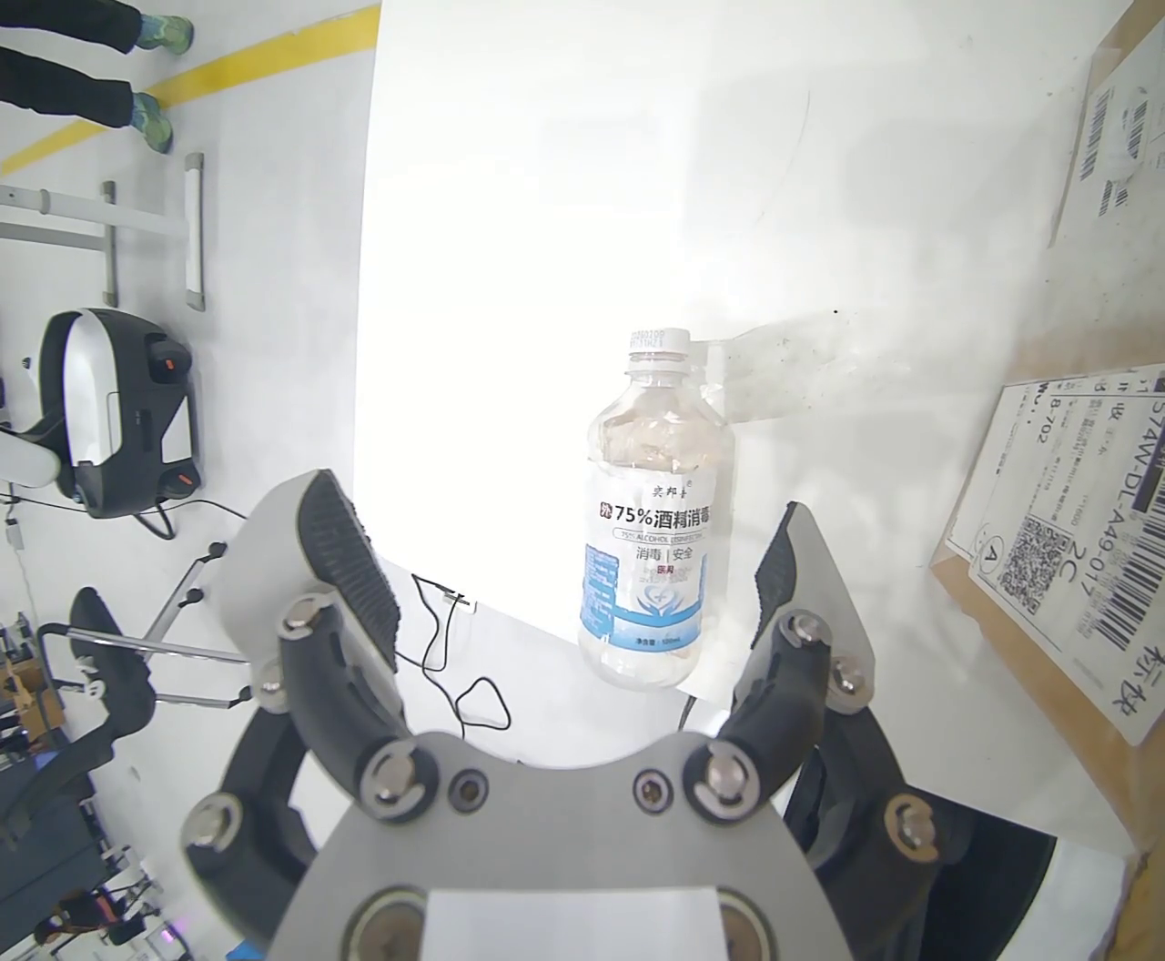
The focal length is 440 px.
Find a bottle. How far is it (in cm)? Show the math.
Location: (657, 445)
Opposite edges: (626, 687), (669, 328)
Size in pixels = sqrt((669 - 626)^2 + (687 - 328)^2) = 362 px
Actual size ≈ 17.6 cm
Distance = focal length * actual size / size in pixels = 440 * 17.6 / 362 = 21.4 cm
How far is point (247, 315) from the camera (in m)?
1.295
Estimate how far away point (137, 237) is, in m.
1.486
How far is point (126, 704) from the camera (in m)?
1.224
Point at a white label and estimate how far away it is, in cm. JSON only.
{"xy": [1041, 481], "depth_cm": 14.3}
